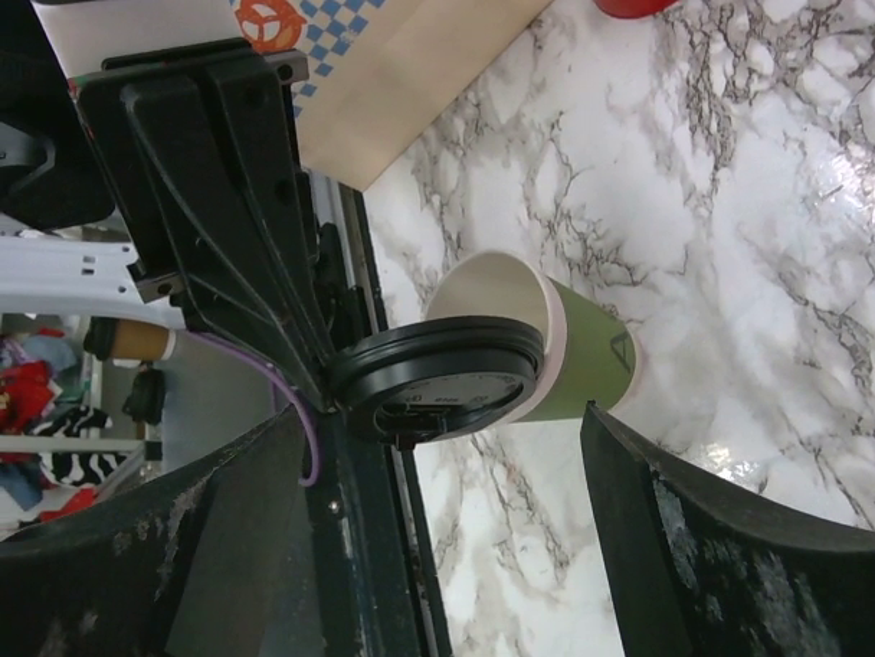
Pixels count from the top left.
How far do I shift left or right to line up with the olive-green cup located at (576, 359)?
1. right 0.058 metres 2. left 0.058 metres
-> 1.
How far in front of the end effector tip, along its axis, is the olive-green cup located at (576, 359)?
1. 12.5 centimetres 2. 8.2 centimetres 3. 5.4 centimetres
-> 2.
